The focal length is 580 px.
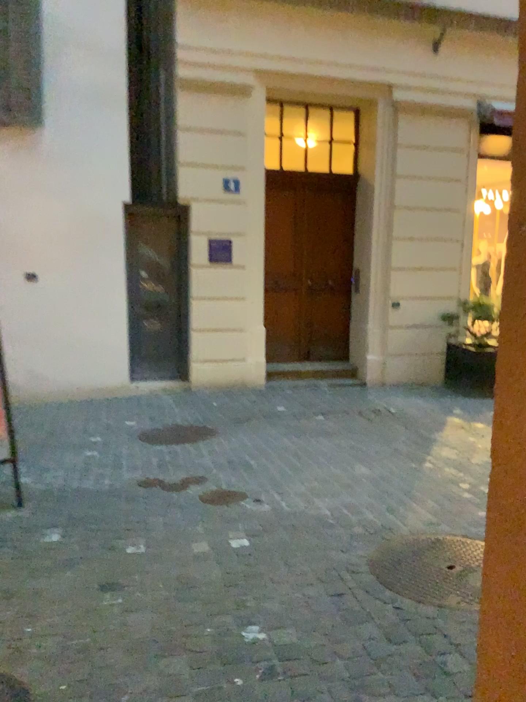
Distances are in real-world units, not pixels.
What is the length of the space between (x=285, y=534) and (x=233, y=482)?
0.87 meters

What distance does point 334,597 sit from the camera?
7.64ft

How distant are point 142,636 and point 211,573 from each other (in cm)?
50

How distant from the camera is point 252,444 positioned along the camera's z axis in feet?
15.1

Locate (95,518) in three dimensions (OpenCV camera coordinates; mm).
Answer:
(-913, 961, 3193)

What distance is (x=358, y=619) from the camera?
217cm

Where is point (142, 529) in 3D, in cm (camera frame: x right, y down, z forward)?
(-62, 97, 303)

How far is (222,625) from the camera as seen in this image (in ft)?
7.02

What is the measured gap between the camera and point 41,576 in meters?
2.55

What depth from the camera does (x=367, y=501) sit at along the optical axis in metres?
3.36

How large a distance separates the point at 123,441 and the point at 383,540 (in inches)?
102

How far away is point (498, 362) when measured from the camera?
3.07ft

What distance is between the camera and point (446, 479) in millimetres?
3711

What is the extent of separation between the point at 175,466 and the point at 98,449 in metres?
0.81

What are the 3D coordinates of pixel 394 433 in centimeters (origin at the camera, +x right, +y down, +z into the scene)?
(113, 76, 494)

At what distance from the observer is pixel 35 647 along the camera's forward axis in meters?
2.03

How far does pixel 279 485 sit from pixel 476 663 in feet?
8.88
